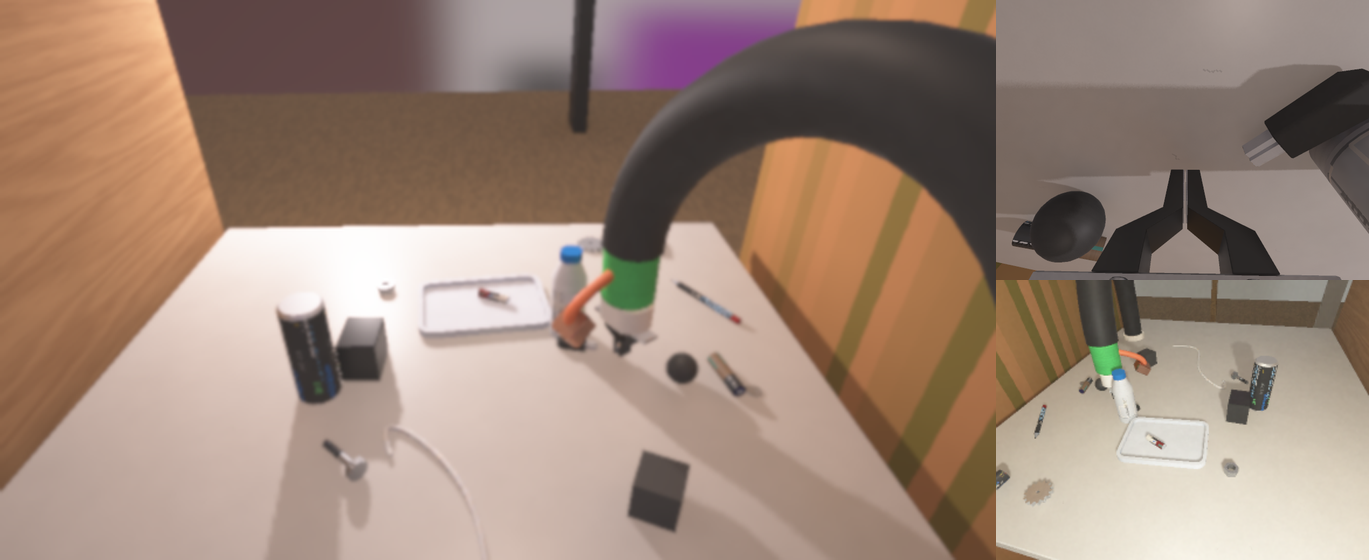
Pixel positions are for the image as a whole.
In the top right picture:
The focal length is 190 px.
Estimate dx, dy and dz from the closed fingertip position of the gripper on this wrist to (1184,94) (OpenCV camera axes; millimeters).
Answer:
(-1, -43, -16)

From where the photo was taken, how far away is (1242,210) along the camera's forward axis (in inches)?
5.36

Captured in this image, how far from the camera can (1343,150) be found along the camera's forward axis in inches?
2.99

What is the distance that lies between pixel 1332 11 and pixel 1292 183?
9.0 cm

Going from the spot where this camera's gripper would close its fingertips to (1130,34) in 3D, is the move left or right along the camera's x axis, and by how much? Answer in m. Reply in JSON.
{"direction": "left", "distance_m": 0.021}

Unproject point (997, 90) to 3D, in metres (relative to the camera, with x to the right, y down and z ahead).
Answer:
(-0.085, -0.023, 0.085)

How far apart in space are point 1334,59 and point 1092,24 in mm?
93

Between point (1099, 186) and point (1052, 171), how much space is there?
29 millimetres

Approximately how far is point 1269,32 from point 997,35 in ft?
0.337

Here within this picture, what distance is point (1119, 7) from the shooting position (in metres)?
0.065

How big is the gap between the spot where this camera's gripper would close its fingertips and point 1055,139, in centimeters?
7.4

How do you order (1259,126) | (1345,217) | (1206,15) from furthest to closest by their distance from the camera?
(1345,217) > (1259,126) > (1206,15)

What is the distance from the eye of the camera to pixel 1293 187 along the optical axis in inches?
4.68

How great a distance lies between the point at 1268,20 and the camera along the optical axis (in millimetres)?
66

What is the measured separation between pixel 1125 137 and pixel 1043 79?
0.043 meters

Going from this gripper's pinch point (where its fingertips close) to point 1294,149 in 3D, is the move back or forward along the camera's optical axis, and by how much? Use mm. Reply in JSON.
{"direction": "back", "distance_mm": 18}

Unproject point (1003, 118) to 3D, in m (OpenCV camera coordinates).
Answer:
(-0.090, -0.011, 0.094)

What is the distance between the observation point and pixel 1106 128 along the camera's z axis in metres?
0.096

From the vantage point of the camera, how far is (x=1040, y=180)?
0.123m

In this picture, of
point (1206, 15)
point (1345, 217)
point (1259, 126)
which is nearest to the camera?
point (1206, 15)

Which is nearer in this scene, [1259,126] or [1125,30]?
[1125,30]

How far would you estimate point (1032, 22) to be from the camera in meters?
0.068

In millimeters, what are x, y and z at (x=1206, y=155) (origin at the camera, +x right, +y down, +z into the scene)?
(14, 9, 105)

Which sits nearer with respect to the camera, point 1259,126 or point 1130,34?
point 1130,34

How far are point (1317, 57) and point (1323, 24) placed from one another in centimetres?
1.1

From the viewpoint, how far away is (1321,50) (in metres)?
0.071

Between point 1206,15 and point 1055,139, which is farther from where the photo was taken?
point 1055,139
